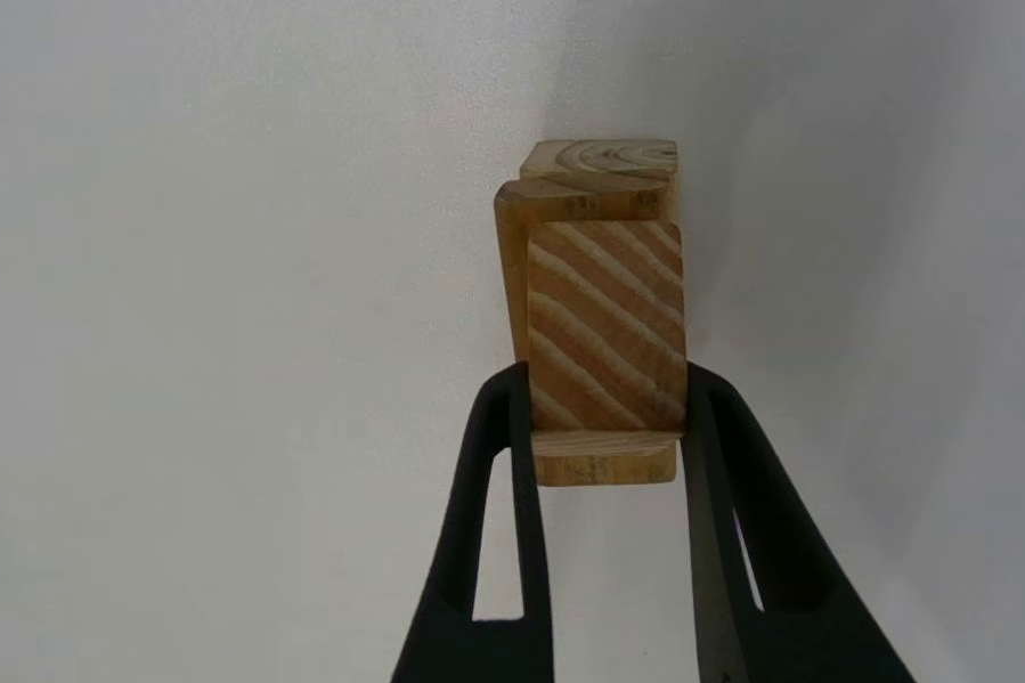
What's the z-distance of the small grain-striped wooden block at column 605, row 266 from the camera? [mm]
Approximately 109mm.

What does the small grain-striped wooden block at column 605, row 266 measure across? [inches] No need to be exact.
Approximately 1in.

